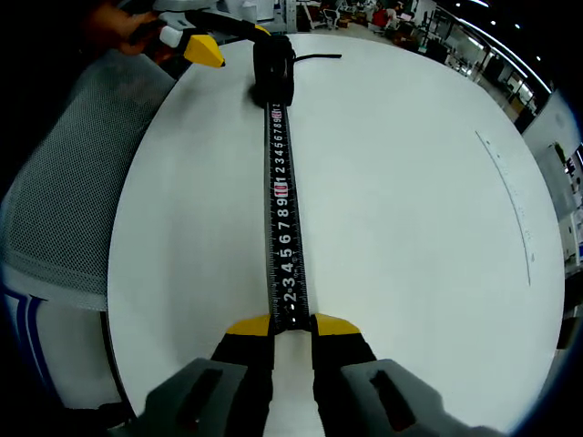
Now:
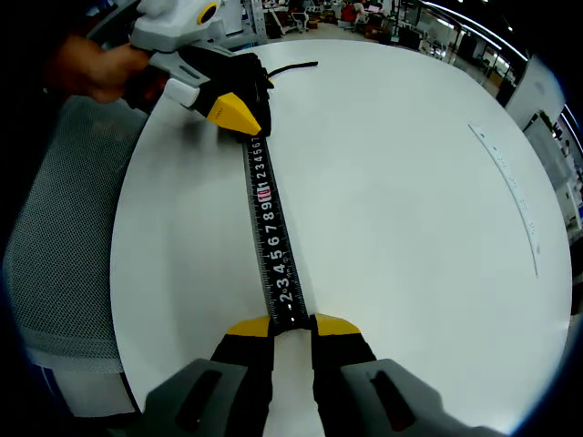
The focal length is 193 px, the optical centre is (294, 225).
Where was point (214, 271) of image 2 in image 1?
[219, 213]
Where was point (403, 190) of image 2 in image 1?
[401, 172]
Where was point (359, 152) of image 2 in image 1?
[366, 135]
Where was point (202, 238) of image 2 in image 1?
[213, 185]
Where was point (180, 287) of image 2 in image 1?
[183, 226]
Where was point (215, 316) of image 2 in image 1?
[211, 255]
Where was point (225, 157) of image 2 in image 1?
[246, 123]
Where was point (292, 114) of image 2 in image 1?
[311, 97]
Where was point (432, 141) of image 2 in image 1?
[436, 140]
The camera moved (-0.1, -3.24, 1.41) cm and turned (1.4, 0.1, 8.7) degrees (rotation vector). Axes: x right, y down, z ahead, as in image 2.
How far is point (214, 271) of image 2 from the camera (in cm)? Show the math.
Match in image 1: (219, 213)
Lens distortion: too large to triangulate
Depth: about 13.8 cm
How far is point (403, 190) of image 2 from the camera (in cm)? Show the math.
Match in image 1: (401, 172)
Lens distortion: too large to triangulate
Depth: about 15.5 cm
